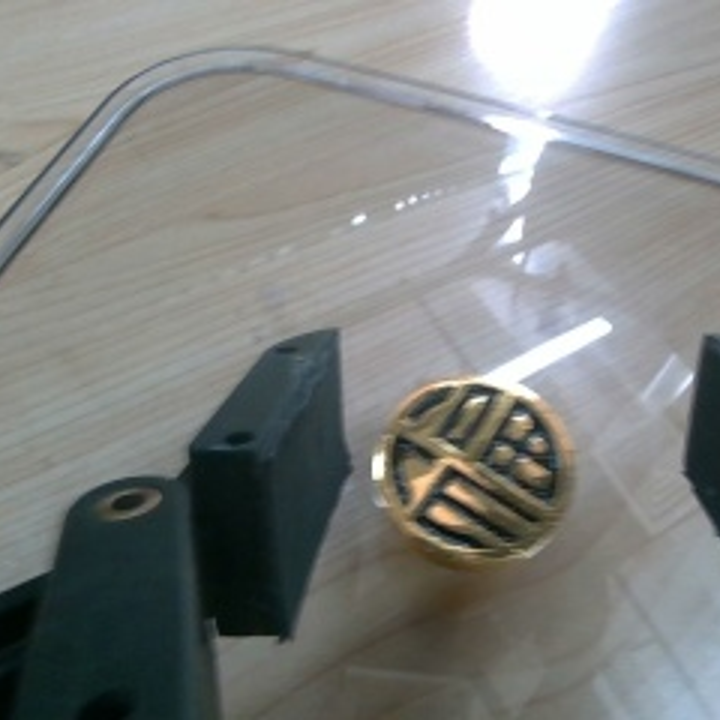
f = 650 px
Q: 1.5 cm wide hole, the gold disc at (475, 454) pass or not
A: No
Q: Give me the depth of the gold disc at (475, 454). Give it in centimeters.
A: Around 10.8 cm
